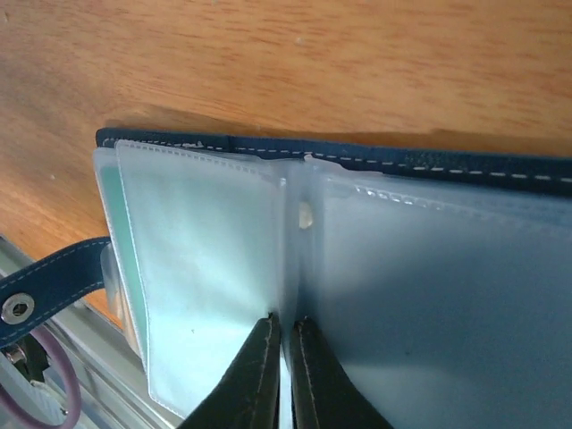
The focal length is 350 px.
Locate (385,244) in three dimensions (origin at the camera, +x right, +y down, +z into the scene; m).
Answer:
(0.021, 0.007, 0.071)

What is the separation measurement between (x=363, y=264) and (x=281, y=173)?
0.03 meters

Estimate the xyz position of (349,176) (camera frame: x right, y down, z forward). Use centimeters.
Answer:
(1.3, -0.7, 7.1)

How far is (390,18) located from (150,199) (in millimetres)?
73

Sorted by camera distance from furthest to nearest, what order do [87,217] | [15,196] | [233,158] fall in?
[15,196] > [87,217] > [233,158]

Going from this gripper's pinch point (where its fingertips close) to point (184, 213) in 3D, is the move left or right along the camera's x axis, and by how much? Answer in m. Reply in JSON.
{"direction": "left", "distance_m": 0.027}

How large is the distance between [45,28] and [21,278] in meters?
0.09

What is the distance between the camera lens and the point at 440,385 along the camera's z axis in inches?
2.99

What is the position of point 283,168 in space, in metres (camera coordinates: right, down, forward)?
(0.000, -0.009, 0.076)

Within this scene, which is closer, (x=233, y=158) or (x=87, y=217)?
(x=233, y=158)

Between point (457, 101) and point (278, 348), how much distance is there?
6.3 centimetres

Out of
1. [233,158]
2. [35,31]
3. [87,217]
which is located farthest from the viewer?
[87,217]

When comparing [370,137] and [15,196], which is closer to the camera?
[370,137]

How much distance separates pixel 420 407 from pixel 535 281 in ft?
0.14

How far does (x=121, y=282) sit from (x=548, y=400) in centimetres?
12.1

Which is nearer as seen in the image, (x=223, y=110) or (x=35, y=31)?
(x=223, y=110)

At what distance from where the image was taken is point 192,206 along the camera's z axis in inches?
3.55

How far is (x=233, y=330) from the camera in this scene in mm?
99

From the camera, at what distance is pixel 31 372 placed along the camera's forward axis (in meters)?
0.24

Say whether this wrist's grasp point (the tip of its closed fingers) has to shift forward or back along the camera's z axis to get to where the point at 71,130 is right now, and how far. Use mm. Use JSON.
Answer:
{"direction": "forward", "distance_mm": 35}

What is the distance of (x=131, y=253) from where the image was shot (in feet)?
0.36

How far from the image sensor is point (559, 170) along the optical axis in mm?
55

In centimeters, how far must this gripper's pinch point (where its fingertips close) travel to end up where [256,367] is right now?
3.0

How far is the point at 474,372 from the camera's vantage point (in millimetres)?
71

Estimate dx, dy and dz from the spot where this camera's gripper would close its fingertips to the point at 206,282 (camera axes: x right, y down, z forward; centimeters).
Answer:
(-2.2, -1.4, 0.2)

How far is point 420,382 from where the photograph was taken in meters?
0.08

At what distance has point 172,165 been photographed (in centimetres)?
8.8
